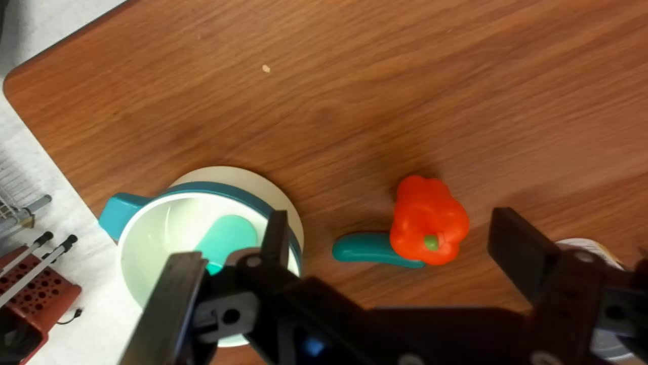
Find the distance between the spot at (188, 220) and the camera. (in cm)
30.0 cm.
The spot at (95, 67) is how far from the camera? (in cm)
26.2 cm.
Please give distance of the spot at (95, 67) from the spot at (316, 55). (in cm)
15.7 cm.
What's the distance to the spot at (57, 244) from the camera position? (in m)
1.297 m.
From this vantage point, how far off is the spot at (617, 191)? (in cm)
27.6 cm.
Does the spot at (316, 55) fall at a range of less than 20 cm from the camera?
No.
